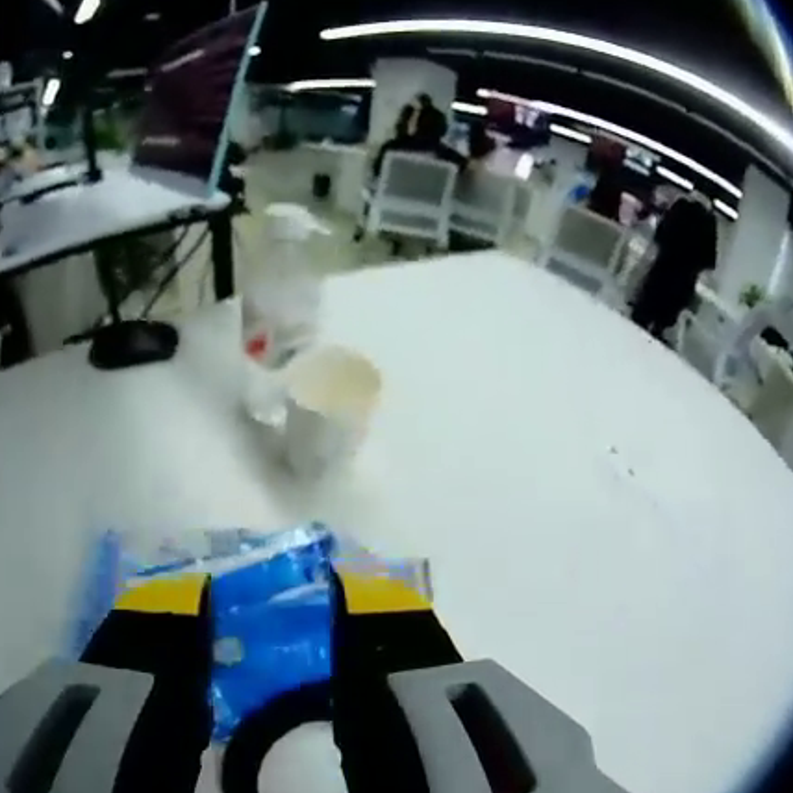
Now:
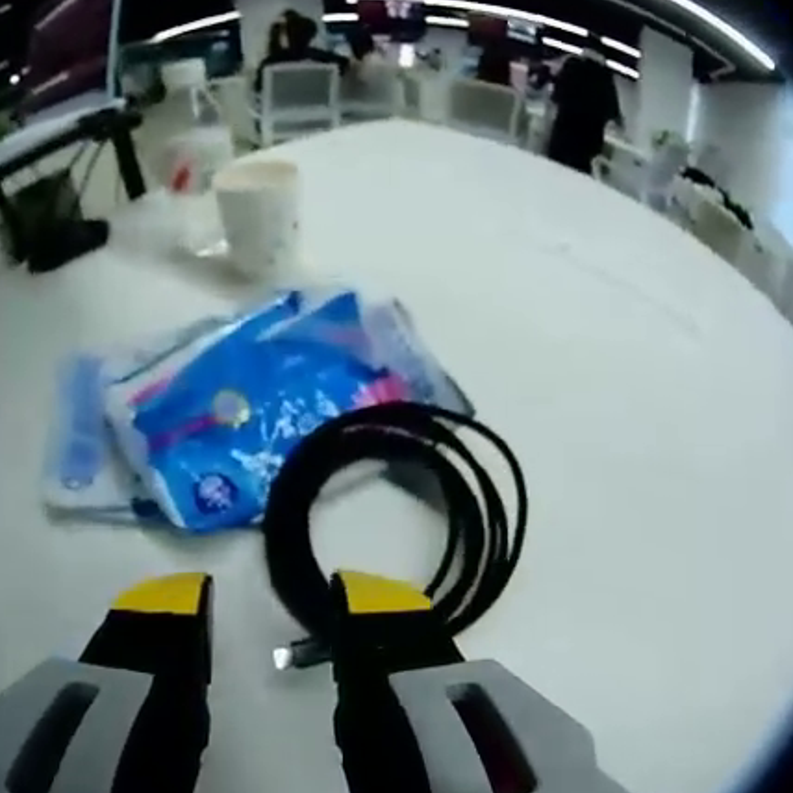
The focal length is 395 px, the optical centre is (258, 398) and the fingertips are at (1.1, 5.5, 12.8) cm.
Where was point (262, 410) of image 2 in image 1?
[257, 653]
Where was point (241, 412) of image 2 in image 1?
[237, 656]
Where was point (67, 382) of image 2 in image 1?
[90, 559]
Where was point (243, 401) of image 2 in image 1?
[242, 650]
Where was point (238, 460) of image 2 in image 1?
[223, 694]
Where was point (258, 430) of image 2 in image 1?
[248, 670]
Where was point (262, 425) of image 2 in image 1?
[253, 666]
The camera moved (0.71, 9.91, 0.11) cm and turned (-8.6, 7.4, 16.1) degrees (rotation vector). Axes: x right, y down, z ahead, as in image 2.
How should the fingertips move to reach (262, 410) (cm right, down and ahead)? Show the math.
Same point in image 1: (257, 653)
Lens distortion: too large to triangulate
Depth ≈ 18.3 cm
Right of the camera = (x - centre x) * depth / focal length = (262 - 258) * 18.3 / 395 = 0.2 cm
Down from the camera = (y - centre y) * depth / focal length = (410 - 398) * 18.3 / 395 = 0.6 cm
Offset = (right, down, depth) - fingertips = (0.2, 0.6, 18.3) - (1.1, 5.5, 12.8) = (-0.9, -4.9, 5.5) cm
Between the fingers? no
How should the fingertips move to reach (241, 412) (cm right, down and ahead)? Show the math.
Same point in image 1: (237, 656)
Lens distortion: too large to triangulate
Depth ≈ 18.1 cm
Right of the camera = (x - centre x) * depth / focal length = (241 - 258) * 18.1 / 395 = -0.8 cm
Down from the camera = (y - centre y) * depth / focal length = (412 - 398) * 18.1 / 395 = 0.6 cm
Offset = (right, down, depth) - fingertips = (-0.8, 0.6, 18.1) - (1.1, 5.5, 12.8) = (-1.9, -4.9, 5.3) cm
Between the fingers? no
